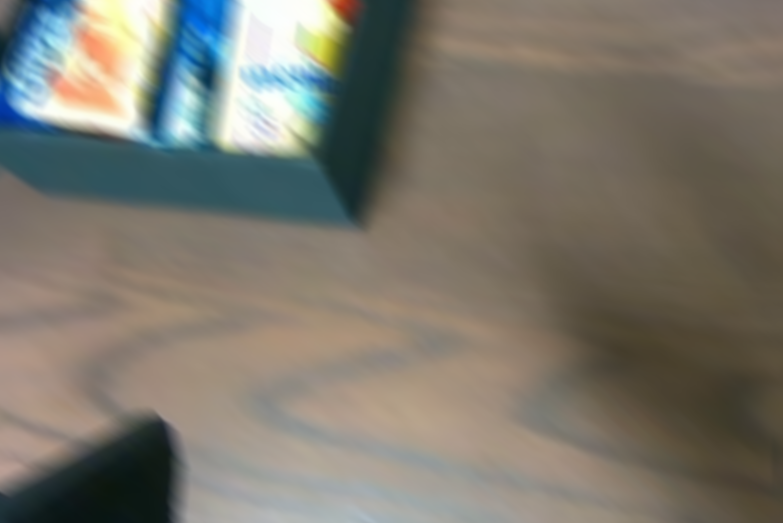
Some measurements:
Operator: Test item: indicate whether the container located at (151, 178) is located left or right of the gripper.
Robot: left
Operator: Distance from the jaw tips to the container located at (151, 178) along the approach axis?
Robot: 24.1 cm
